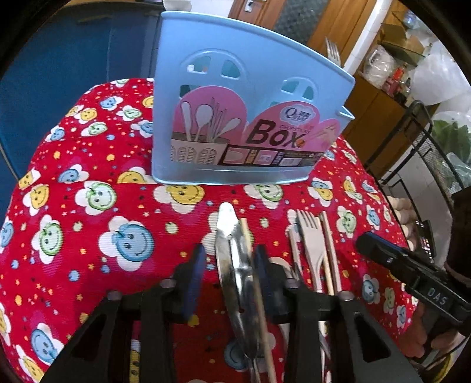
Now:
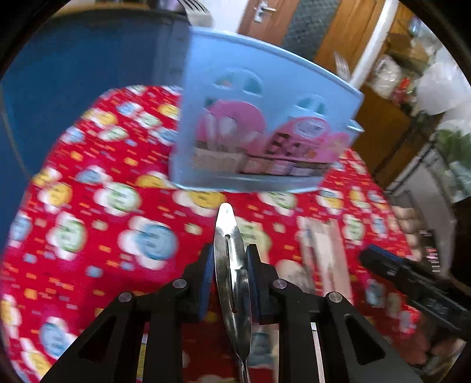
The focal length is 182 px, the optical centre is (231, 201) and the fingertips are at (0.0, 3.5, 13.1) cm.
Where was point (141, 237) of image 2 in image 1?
[118, 237]
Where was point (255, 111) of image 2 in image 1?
[235, 97]
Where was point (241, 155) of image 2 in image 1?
[222, 145]
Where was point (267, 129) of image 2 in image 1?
[249, 116]
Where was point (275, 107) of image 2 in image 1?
[257, 92]
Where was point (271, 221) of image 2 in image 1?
[257, 216]
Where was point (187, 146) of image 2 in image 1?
[164, 138]
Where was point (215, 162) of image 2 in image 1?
[195, 154]
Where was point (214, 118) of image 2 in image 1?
[191, 107]
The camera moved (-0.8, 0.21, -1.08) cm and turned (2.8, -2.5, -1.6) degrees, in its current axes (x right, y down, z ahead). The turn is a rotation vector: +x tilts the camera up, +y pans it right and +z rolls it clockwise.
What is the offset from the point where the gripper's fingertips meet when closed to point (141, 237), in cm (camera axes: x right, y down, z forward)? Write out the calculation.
In image 1: (118, 237)
Lens distortion: too large to triangulate
Depth by eye ≈ 11.7 cm
Right of the camera ≈ -6.4 cm
Down from the camera ≈ 2.5 cm
Offset = (right, down, depth) - fingertips = (-6.4, 2.5, 11.7) - (0.0, 3.5, 13.1) = (-6.4, -1.0, -1.4) cm
If I closed now, would that point be between the fingertips? no
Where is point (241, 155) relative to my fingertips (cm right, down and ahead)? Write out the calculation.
In image 1: (222, 145)
Lens distortion: small
Without the rotation = (222, 145) rotated by (-2.8, 2.5, 1.6) degrees = (231, 155)
Shift in x = 231 - 241 = -10 px
Pixels from centre = 231 - 231 = 0 px
Depth = (focal length * move right - pixels from centre * move ahead) / shift = (182 * (-0.8) - 0 * (-1.08)) / (-10) = (-145.6 - 0) / (-10) = -145.6 / (-10) = 14.6 cm
Right of the camera = (x - centre x) * depth / focal length = (241 - 231) * 14.6 / 182 = 0.8 cm
Down from the camera = (y - centre y) * depth / focal length = (155 - 201) * 14.6 / 182 = -3.7 cm
Offset = (right, down, depth) - fingertips = (0.8, -3.7, 14.6) - (0.0, 3.5, 13.1) = (0.8, -7.2, 1.5) cm
If I closed now, would that point be between the fingertips? no
